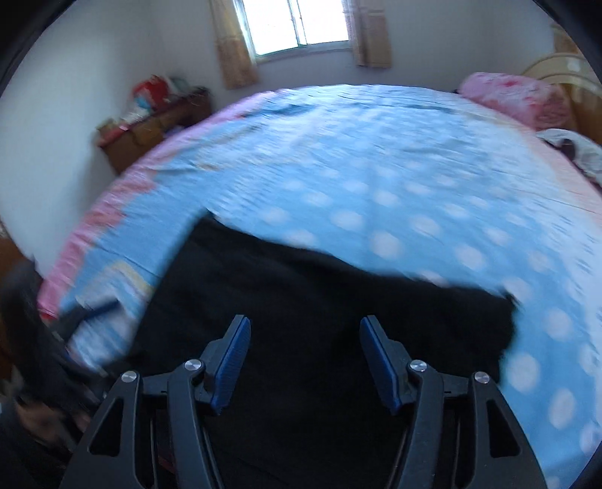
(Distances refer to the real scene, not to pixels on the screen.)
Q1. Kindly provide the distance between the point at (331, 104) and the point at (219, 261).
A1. approx. 69.6 cm

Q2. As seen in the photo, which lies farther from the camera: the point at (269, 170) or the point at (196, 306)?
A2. the point at (269, 170)

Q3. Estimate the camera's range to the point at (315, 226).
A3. approx. 24.9 cm

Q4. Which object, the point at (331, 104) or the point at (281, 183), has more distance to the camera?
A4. the point at (331, 104)

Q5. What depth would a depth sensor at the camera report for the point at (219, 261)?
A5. approx. 23.0 cm

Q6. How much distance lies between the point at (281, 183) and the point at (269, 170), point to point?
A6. approx. 6.0 cm

